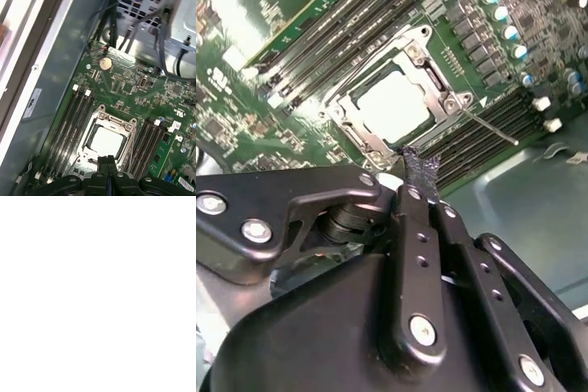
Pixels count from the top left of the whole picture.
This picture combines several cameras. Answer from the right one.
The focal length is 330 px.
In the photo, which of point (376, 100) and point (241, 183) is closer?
point (241, 183)

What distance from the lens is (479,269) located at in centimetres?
9.0

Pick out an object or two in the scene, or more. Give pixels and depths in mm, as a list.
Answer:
- cpu [394, 104]: 233 mm
- thin locking lever [492, 129]: 251 mm

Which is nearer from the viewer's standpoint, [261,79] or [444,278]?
[444,278]

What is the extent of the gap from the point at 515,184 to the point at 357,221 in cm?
17.3

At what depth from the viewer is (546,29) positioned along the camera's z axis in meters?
0.216

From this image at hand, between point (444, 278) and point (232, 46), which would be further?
point (232, 46)

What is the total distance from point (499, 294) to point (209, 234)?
7.0 centimetres

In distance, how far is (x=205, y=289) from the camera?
0.066 m

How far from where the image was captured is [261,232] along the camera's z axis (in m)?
0.071

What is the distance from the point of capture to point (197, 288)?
68 millimetres

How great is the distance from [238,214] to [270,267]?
0.014 m

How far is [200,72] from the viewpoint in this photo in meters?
0.227

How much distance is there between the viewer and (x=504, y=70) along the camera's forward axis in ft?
0.751

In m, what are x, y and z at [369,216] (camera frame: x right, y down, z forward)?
(-0.008, 0.007, 0.110)

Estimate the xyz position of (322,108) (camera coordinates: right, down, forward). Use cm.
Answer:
(-5.2, -6.6, 24.1)

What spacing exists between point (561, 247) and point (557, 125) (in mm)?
98

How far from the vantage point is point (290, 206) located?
84 mm
